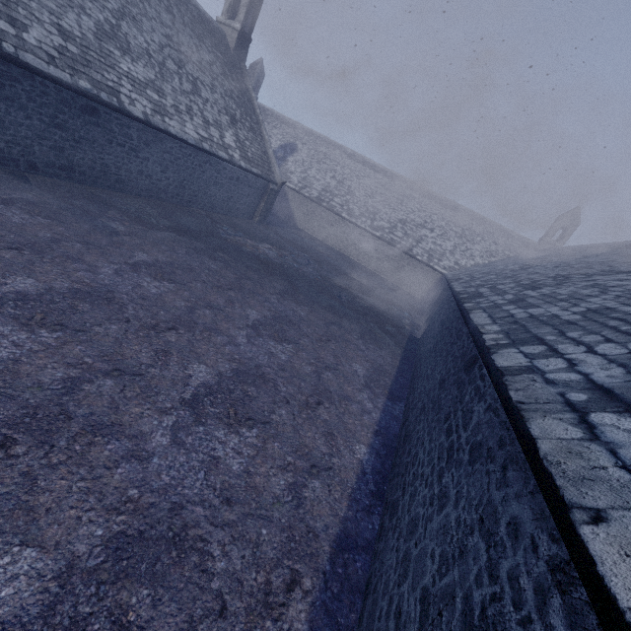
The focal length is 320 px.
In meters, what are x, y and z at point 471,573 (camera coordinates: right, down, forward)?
(1.10, 1.82, 2.22)

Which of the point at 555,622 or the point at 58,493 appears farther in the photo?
the point at 58,493

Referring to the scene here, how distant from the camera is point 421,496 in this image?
381 centimetres

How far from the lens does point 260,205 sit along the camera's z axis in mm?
21078

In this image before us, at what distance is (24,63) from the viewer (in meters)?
8.20

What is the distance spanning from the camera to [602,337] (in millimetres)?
3736

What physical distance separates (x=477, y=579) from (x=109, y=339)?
5619 millimetres

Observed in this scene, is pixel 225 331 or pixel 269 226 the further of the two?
pixel 269 226

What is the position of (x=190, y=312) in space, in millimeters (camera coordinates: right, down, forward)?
(-2849, -79, 7207)

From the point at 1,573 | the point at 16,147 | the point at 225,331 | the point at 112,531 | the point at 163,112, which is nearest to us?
the point at 1,573

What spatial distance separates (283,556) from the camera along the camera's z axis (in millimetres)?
3570

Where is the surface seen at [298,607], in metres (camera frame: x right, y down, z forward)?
(-0.18, 2.97, 3.21)

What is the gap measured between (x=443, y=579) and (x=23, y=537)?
3.50 m

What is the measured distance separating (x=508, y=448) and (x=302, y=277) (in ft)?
41.0

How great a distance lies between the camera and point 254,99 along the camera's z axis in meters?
20.7

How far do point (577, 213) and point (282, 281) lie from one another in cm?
3006

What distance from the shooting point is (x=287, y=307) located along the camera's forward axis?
10430 millimetres

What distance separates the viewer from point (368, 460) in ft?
18.7

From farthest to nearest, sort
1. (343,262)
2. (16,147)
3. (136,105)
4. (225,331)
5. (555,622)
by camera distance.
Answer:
(343,262) → (136,105) → (16,147) → (225,331) → (555,622)

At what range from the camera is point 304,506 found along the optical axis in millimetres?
4258

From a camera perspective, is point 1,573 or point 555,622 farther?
point 1,573

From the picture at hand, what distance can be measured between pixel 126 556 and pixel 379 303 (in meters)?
16.3

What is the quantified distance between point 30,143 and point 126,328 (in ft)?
27.0
